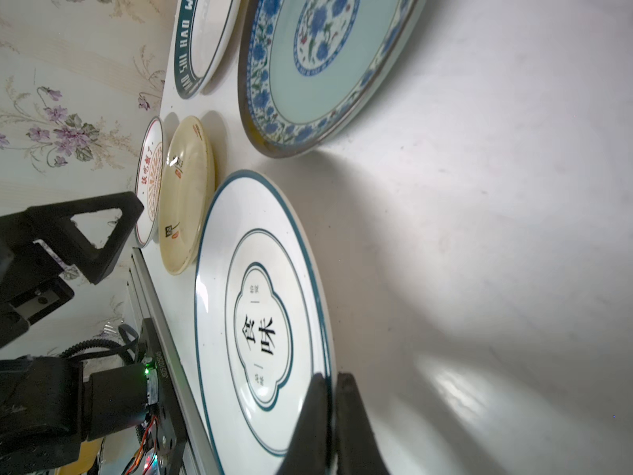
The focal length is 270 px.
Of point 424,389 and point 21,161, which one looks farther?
point 21,161

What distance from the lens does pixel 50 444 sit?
0.808 feet

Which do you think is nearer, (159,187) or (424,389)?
(424,389)

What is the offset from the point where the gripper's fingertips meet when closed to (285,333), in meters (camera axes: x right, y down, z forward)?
(-0.020, -0.003, 0.046)

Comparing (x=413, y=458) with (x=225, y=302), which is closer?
(x=413, y=458)

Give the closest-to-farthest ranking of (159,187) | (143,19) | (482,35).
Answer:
(482,35)
(159,187)
(143,19)

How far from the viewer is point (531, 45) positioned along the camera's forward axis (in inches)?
2.91

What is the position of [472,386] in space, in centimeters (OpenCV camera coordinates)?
(5.0, 4.5, 8.3)

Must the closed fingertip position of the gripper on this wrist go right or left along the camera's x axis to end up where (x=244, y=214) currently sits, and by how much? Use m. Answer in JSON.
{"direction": "left", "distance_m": 0.047}

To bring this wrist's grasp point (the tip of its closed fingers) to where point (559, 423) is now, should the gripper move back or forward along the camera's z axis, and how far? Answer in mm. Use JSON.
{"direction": "back", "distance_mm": 28}

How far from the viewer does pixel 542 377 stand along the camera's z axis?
6.9 centimetres

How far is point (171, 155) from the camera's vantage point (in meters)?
0.320

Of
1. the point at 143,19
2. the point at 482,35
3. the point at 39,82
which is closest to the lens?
the point at 482,35

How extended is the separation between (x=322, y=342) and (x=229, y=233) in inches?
4.61

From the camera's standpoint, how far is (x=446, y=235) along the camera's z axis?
8.9cm

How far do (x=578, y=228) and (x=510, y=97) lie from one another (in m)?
0.040

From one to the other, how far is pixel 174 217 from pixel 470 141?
1.078 feet

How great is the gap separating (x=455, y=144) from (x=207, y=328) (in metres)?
0.207

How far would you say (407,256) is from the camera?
0.100 metres

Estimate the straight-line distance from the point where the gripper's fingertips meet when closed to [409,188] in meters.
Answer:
0.075

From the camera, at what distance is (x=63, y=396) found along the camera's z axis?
267 mm

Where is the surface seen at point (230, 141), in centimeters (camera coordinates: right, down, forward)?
(-7.5, -7.9, 23.7)

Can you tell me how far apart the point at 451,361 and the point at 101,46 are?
2.042 ft

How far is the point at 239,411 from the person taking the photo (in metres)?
0.175

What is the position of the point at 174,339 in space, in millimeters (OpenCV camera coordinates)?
(-162, 110, 315)

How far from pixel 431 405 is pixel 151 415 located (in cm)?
34.2

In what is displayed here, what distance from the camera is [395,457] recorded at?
0.102m
